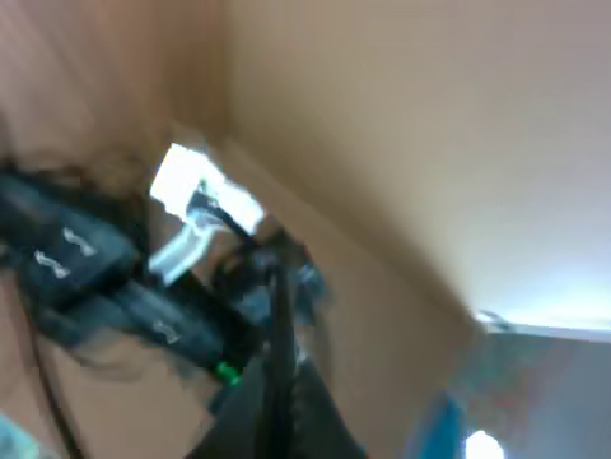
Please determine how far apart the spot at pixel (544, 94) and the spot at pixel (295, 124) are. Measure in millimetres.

426

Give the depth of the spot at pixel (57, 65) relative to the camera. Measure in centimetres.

39.6

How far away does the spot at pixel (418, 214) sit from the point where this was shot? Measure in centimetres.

71.3

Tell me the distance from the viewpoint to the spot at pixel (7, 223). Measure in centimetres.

20.7

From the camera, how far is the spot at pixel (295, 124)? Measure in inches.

28.8

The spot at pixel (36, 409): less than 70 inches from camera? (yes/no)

Yes

